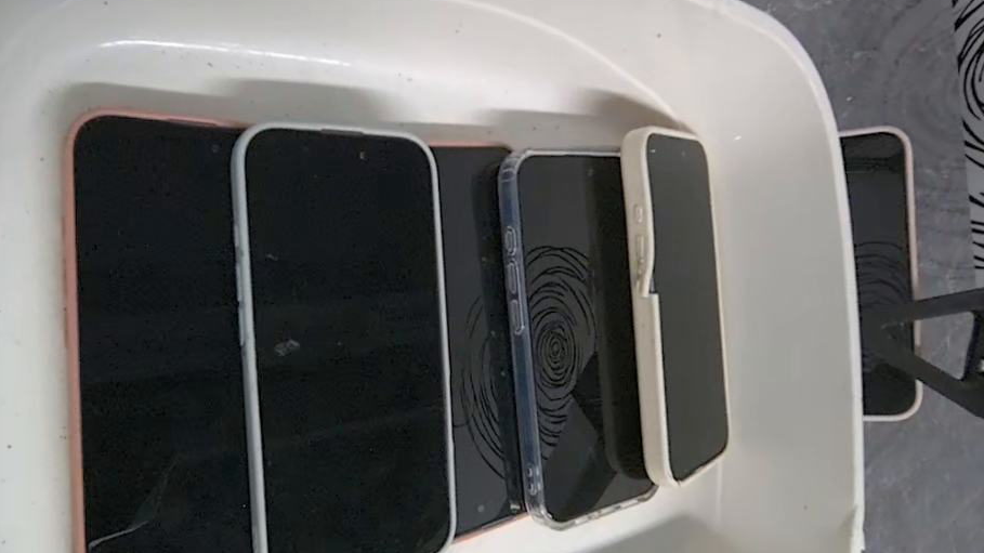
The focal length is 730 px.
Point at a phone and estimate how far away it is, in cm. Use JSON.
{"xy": [341, 257], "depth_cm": 25.0}
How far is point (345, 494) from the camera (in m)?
0.248
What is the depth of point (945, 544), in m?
0.538
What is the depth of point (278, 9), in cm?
24.6
